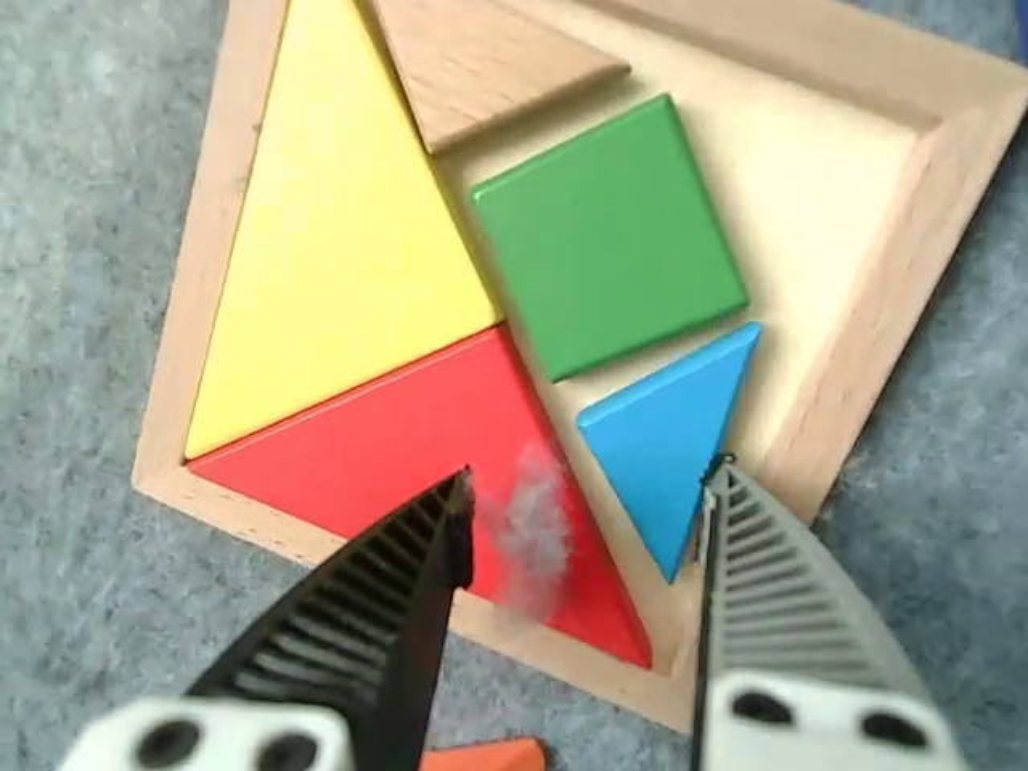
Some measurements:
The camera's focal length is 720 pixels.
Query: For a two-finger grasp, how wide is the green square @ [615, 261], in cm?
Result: 3.5 centimetres
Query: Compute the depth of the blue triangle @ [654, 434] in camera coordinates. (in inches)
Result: 4.9 inches
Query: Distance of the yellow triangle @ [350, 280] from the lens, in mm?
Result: 127 millimetres
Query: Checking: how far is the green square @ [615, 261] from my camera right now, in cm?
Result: 11.8 centimetres
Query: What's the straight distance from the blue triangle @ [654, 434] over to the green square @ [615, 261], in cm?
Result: 3.0 centimetres
